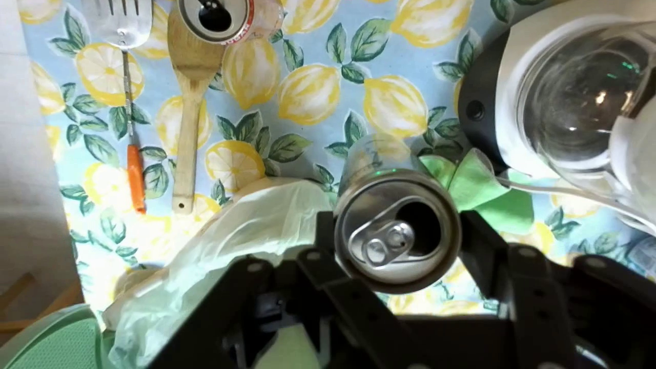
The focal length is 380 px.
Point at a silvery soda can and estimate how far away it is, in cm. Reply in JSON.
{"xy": [397, 227], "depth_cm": 15.6}
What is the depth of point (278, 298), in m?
0.114
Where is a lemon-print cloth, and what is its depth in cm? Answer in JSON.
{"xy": [354, 75], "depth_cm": 44.5}
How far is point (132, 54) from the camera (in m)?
0.447
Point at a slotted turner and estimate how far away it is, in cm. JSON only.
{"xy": [119, 18], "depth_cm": 41.8}
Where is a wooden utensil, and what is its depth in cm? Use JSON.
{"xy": [197, 55], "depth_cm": 43.5}
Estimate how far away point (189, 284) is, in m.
0.295
